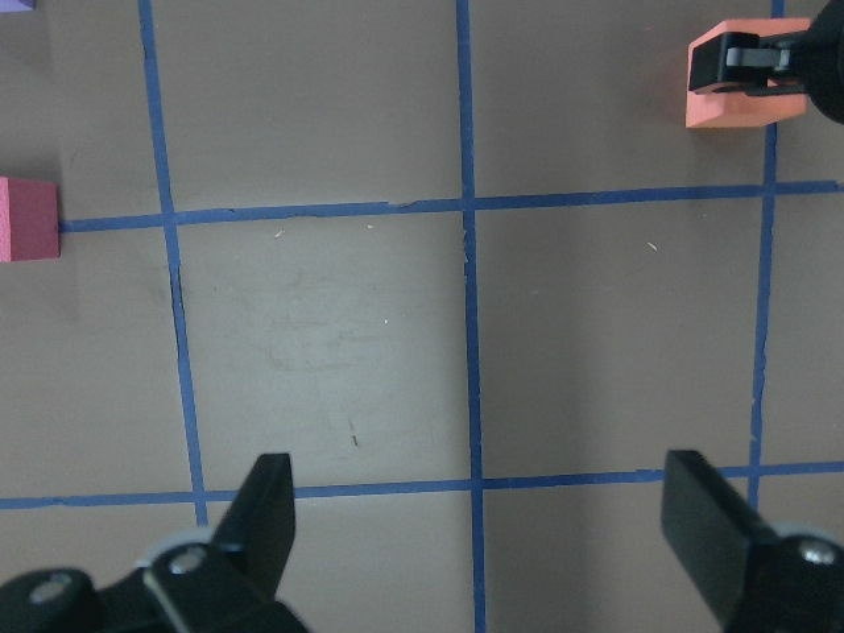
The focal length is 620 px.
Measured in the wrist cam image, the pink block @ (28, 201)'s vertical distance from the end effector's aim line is 6 cm up.
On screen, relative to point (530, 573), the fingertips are higher.
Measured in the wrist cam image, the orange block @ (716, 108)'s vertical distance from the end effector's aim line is 12 cm up.
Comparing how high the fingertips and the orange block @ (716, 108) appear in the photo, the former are lower.
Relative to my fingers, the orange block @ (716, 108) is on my right.
